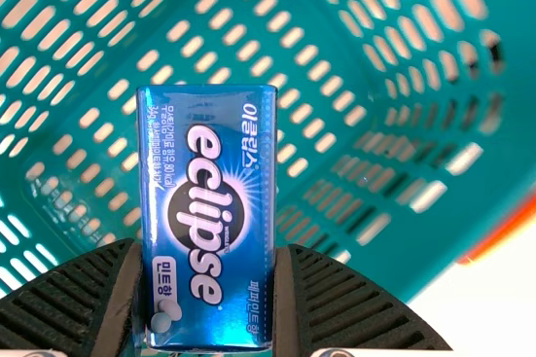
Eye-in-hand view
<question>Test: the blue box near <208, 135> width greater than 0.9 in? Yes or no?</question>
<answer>yes</answer>
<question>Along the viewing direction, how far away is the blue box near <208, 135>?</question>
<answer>The depth is 10.4 cm.</answer>
